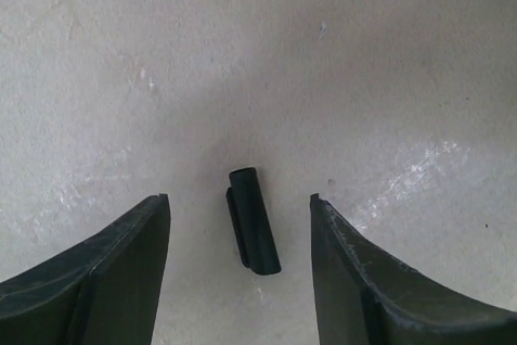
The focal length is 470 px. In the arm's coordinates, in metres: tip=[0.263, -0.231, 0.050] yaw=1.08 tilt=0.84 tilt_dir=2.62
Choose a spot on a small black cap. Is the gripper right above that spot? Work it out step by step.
Small black cap: pixel (253, 219)
Going straight down, the gripper lands at: (237, 193)
Offset right in the picture ≈ 0.006 m
Offset up in the picture ≈ -0.011 m
Picture right, in the arm's axes = (cos(yaw), sin(yaw)) = (cos(1.08), sin(1.08)) = (0.471, 0.882)
Picture up, in the arm's axes = (-sin(yaw), cos(yaw)) = (-0.882, 0.471)
Move = offset right * picture right + offset up * picture up = 0.006 * (0.471, 0.882) + (-0.011) * (-0.882, 0.471) = (0.013, 0.000) m
Goal = tip + move = (0.263, -0.231) + (0.013, 0.000) = (0.276, -0.231) m
Length of the move = sqrt(0.013^2 + 0.000^2) = 0.013 m
Lined up (within 0.02 m)? 0.013 < 0.02, so yes
